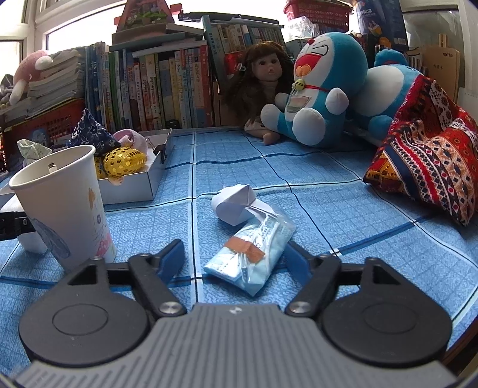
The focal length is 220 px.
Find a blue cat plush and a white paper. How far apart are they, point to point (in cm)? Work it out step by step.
Blue cat plush: pixel (331, 65), depth ≈ 29.8 cm
White paper: pixel (236, 203), depth ≈ 18.5 cm
Gap in the image plane ≈ 26.5 cm
Depth gap = 29.8 − 18.5 = 11.3 cm
Distance = √(gap in the image plane² + depth gap²) = √(26.5² + 11.3²) = 28.8 cm
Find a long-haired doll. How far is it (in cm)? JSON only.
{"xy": [264, 70], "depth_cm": 43.8}
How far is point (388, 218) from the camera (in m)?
0.192
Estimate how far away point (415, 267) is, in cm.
13.0
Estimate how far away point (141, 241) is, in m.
0.178
